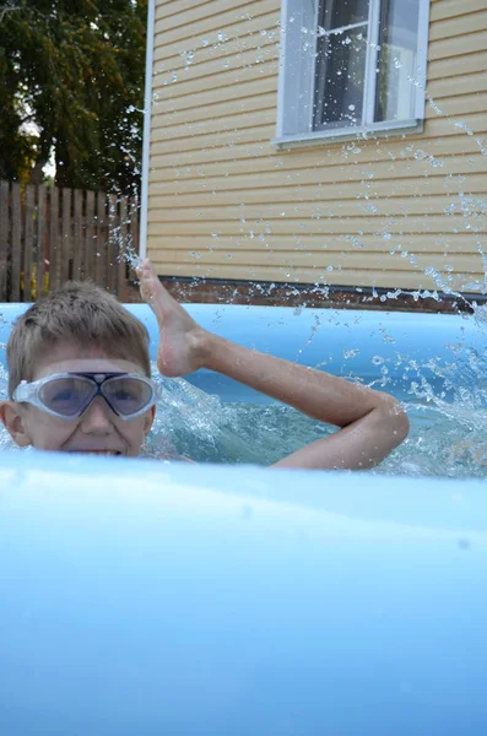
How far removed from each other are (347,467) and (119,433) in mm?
692

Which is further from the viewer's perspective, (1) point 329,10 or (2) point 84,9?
(2) point 84,9

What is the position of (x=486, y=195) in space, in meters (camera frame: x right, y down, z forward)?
(1.75, -1.24, 6.78)

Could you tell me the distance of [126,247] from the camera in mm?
12641

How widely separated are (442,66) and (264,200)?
2.26 meters

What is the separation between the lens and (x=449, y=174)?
23.1 feet

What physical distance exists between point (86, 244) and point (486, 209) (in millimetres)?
6707

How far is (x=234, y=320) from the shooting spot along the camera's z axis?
5.08m

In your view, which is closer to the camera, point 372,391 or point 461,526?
point 461,526

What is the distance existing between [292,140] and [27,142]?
44.1ft

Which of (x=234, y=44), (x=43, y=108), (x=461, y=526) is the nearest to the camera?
(x=461, y=526)

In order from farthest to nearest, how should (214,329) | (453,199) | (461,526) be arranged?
(453,199), (214,329), (461,526)

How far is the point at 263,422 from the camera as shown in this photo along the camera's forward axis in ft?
13.4

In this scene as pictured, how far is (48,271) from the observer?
1228cm

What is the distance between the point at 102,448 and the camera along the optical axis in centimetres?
215

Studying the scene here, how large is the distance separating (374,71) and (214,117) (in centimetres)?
236

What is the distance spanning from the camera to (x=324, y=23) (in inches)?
319

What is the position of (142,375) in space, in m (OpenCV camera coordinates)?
(-0.25, 0.02, 2.30)

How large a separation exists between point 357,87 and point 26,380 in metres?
6.04

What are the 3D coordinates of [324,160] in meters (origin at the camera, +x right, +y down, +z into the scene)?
(0.69, -1.77, 8.00)

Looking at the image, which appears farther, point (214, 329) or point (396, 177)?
point (396, 177)

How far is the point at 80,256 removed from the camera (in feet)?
40.4

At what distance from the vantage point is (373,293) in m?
7.66
